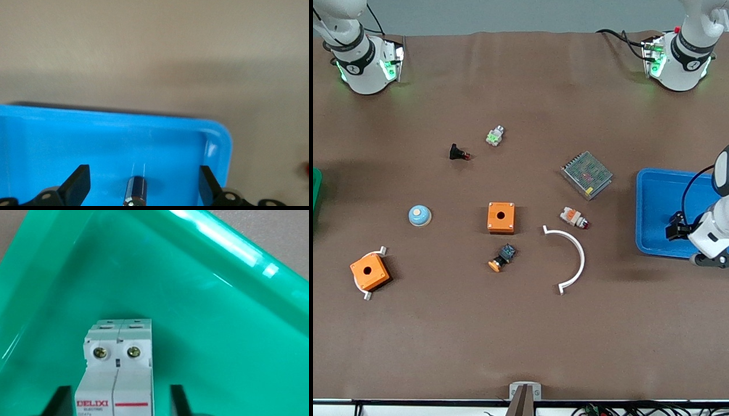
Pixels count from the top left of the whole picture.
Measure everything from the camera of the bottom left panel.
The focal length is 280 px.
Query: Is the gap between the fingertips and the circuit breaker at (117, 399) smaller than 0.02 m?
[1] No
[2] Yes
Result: 1
